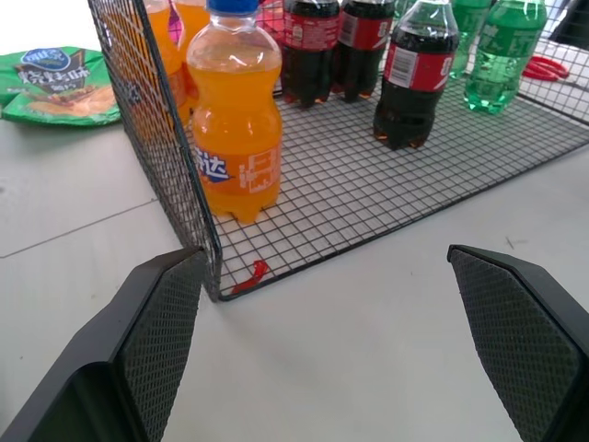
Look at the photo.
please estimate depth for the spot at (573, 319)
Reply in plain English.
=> Along the camera's viewing axis, the spot at (573, 319) is 0.063 metres out.
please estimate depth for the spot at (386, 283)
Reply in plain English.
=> Along the camera's viewing axis, the spot at (386, 283) is 0.244 metres out.
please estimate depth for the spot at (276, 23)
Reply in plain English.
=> Along the camera's viewing axis, the spot at (276, 23) is 0.369 metres out.
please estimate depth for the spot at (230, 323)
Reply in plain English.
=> Along the camera's viewing axis, the spot at (230, 323) is 0.217 metres out.
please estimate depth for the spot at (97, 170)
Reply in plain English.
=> Along the camera's viewing axis, the spot at (97, 170) is 0.322 metres out.
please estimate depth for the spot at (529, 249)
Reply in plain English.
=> Along the camera's viewing axis, the spot at (529, 249) is 0.276 metres out.
